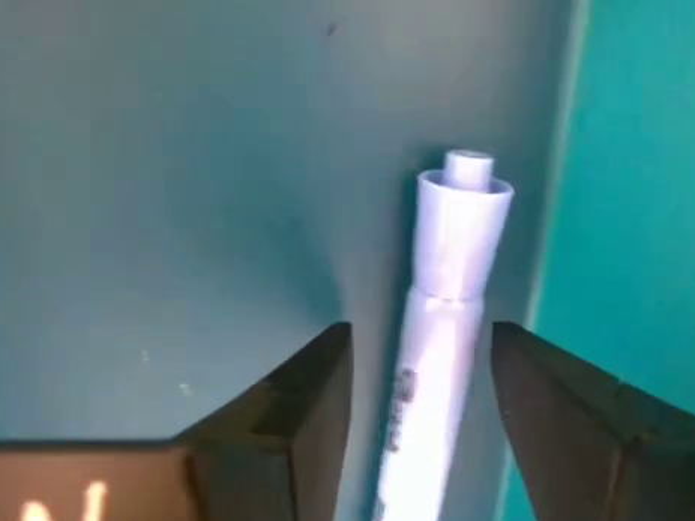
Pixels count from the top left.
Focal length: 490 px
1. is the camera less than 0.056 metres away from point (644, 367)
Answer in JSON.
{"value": false}
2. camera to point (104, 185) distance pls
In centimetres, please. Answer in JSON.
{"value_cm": 9.6}
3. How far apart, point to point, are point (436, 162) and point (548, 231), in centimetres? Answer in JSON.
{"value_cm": 3.3}
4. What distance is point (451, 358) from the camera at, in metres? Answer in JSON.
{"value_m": 0.102}
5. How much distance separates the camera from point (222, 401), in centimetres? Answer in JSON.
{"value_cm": 12.1}
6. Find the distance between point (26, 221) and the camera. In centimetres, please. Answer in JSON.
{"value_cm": 9.7}
